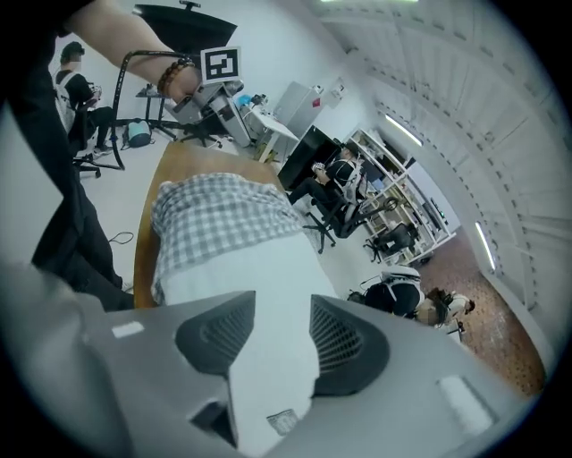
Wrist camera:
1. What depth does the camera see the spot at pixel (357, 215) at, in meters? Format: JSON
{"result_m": 1.39}
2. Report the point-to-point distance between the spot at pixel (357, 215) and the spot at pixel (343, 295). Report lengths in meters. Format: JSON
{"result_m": 1.00}
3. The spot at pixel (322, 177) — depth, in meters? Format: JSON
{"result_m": 1.56}
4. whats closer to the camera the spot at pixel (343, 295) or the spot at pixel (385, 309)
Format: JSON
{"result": "spot at pixel (385, 309)"}
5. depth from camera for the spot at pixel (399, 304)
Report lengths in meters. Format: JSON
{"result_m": 0.92}
